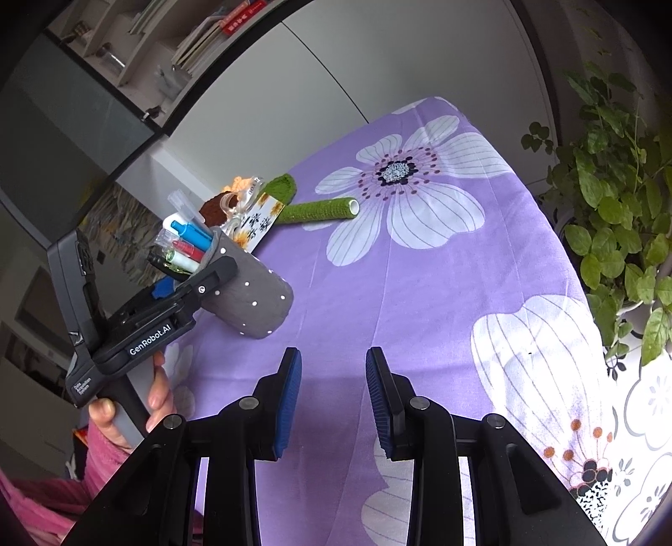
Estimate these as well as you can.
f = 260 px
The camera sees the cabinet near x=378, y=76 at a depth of 18 in.
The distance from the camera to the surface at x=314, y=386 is 7 in.
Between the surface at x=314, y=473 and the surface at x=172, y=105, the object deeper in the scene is the surface at x=172, y=105.
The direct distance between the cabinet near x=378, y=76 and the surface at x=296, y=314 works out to 23 in.
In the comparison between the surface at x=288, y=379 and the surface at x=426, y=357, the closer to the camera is the surface at x=288, y=379.
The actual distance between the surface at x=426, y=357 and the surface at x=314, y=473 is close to 4 in.
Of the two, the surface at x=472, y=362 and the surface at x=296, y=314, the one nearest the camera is the surface at x=472, y=362.
